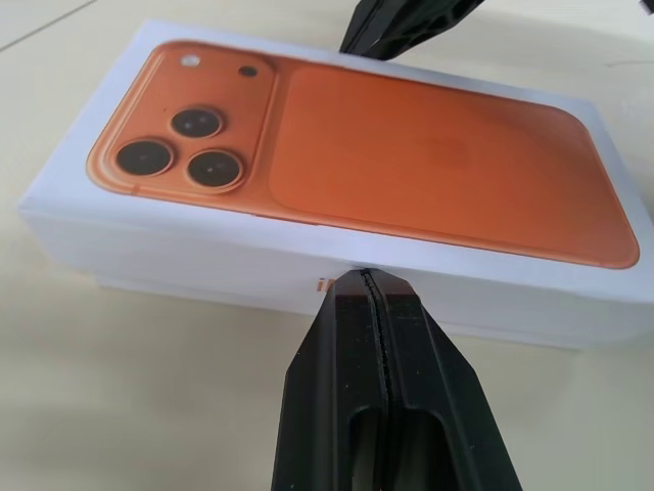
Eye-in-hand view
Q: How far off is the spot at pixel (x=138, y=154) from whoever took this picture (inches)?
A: 3.9 inches
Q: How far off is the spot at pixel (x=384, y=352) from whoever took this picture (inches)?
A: 2.5 inches
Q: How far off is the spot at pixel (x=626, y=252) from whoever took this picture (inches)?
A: 4.1 inches
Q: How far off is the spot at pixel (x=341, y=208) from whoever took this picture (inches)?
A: 3.8 inches
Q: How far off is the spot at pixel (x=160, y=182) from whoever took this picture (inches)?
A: 3.7 inches
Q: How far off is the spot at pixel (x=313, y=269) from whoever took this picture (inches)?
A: 3.9 inches
